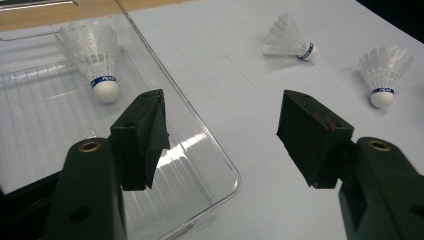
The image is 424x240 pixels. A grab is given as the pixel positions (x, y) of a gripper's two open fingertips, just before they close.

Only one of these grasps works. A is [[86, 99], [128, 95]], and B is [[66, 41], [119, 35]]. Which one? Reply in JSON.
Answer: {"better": "A", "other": "slips"}

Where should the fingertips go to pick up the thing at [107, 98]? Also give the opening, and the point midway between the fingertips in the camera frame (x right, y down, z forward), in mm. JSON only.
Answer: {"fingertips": [[71, 68], [123, 37]], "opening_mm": 71, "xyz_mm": [-126, -76, 240]}

